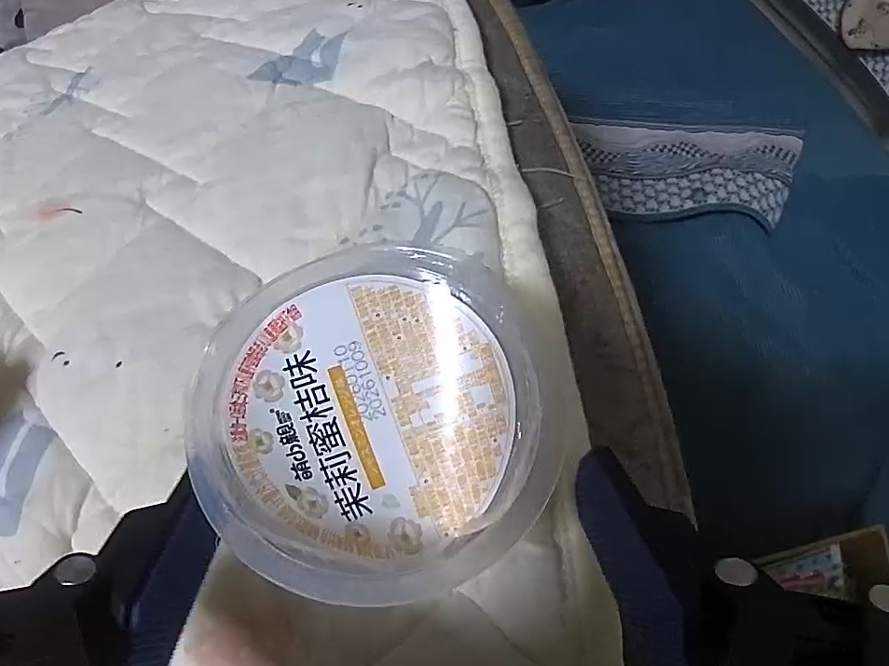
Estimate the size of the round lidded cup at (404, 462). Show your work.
Actual span: about 7.1 cm
Edges: (266, 285), (486, 568)
Span in the image = sqrt((486 - 266)^2 + (568 - 285)^2) = 358 px
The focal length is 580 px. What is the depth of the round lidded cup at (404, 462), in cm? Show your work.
Depth = focal length * actual span / span in the image = 580 * 7.1 / 358 = 11.5 cm
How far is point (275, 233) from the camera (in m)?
0.173
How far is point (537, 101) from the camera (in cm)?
20.8
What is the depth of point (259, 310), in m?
0.113
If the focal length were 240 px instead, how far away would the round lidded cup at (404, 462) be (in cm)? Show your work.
Depth = focal length * actual span / span in the image = 240 * 7.1 / 358 = 4.8 cm
